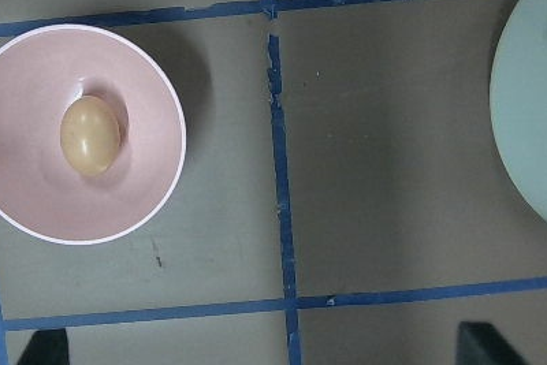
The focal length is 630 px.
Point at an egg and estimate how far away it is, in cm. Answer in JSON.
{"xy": [90, 127], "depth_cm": 45.2}
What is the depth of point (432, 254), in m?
0.500
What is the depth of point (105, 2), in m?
0.475
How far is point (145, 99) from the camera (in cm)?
46.4
